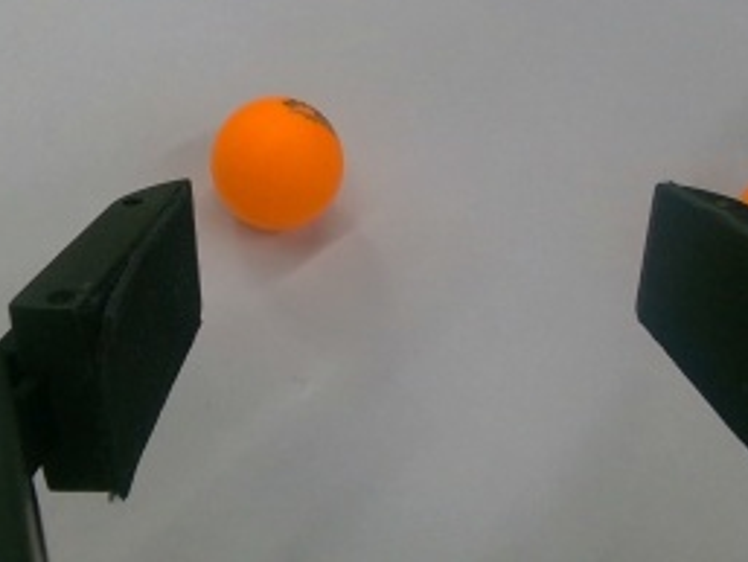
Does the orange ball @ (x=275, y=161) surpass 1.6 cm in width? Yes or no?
Yes
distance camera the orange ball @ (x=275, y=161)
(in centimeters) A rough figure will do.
18 cm
